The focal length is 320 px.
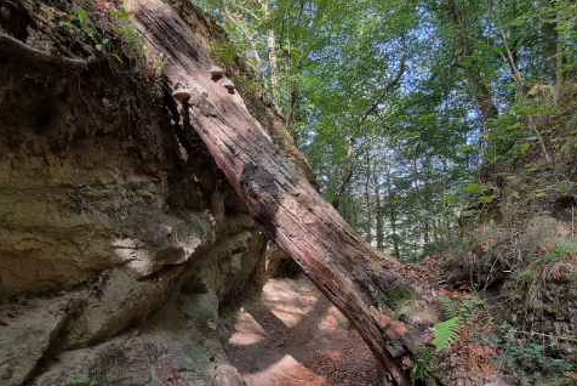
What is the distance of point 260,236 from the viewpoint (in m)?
9.35

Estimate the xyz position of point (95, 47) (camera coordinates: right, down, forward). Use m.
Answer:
(-2.52, -1.85, 4.09)

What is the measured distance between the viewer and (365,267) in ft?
15.4

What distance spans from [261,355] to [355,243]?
12.8ft

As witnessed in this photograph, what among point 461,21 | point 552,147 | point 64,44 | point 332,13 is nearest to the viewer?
point 64,44

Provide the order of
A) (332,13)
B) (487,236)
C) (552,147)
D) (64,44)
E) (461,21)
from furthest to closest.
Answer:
(332,13) → (461,21) → (552,147) → (487,236) → (64,44)

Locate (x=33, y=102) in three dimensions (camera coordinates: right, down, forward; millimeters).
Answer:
(-3069, -1061, 3696)

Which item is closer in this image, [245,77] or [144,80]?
[144,80]

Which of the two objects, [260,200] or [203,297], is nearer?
[260,200]

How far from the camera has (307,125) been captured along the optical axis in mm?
11451

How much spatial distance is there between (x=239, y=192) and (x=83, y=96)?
2522mm

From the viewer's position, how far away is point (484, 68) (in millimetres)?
7792

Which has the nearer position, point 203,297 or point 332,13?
point 203,297

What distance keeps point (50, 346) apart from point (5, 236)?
141 centimetres

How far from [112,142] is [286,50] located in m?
7.85

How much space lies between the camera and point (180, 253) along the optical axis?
17.0ft

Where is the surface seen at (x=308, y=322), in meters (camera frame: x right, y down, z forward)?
(0.56, 3.90, 9.20)

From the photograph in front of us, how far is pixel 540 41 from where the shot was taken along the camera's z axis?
9962 millimetres

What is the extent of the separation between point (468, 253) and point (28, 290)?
20.0ft

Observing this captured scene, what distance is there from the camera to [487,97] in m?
8.27

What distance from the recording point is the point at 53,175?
3854 millimetres

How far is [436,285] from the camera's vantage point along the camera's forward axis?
4.96 metres

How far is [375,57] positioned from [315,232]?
8.93m
